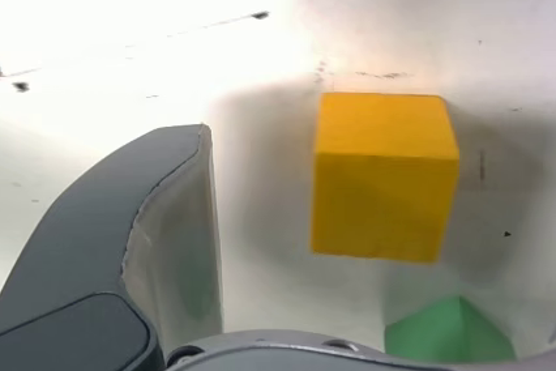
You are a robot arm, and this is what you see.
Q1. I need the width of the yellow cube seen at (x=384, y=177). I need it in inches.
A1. 1.5 inches

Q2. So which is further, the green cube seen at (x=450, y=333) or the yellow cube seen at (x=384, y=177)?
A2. the green cube

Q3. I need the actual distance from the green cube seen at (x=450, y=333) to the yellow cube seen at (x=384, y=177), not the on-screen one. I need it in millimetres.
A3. 105 millimetres

